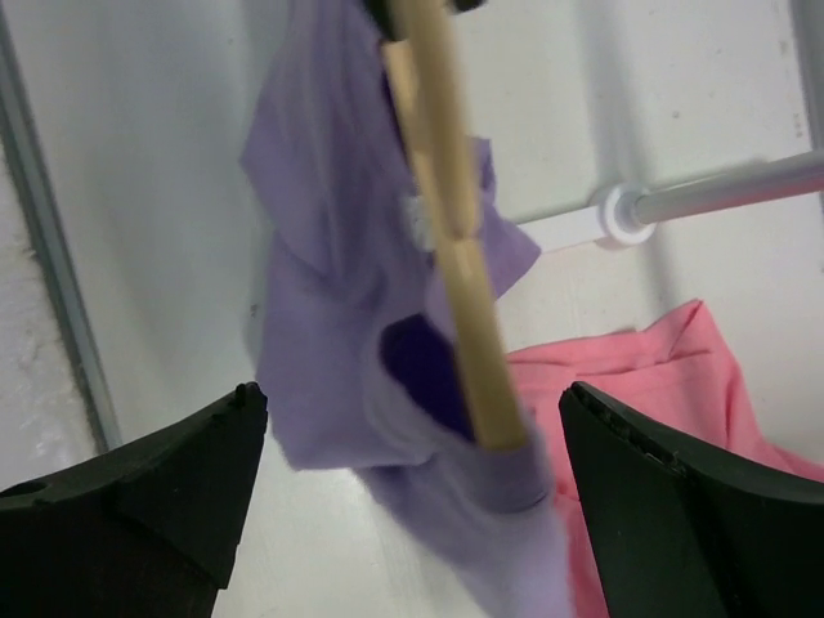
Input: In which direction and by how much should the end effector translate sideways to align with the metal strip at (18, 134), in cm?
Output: 27.8 cm left
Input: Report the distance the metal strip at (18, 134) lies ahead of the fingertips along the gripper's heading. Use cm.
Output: About 25.0 cm
